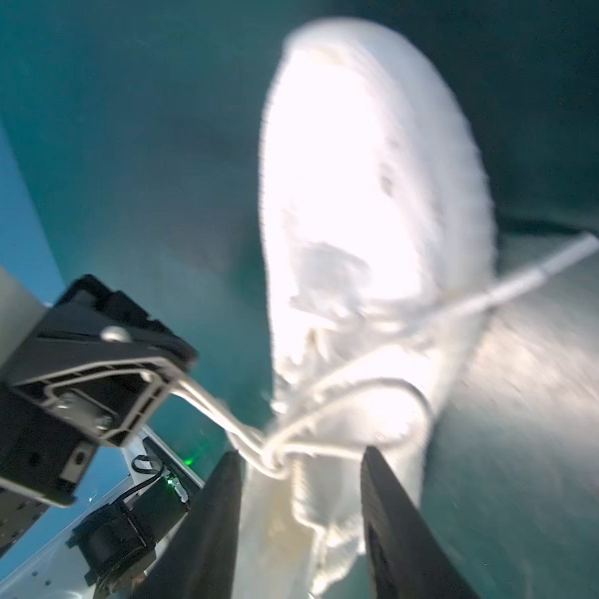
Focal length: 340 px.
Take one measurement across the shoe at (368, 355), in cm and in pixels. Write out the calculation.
Real size ≈ 20.7 cm
Endpoints: (356, 556), (388, 29)
Size in the image = √((388 - 356)² + (556 - 29)²) = 528 px
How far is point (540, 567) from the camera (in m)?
0.157
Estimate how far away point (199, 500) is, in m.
0.076
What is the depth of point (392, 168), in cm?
10.3
